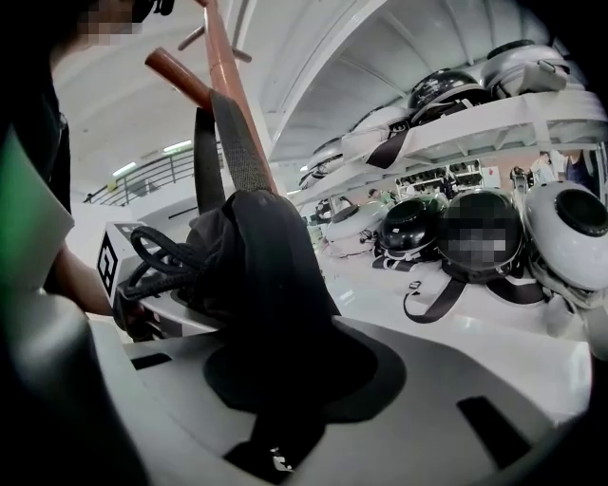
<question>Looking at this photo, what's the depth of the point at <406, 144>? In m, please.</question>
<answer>around 0.250m</answer>
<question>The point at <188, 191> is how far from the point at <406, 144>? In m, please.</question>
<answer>around 4.316m</answer>
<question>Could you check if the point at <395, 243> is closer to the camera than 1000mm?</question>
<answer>yes</answer>
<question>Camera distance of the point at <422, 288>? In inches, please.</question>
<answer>around 14.3in</answer>
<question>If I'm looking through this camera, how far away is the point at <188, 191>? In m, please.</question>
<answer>around 2.925m</answer>
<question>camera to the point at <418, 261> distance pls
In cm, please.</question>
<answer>around 48.5cm</answer>
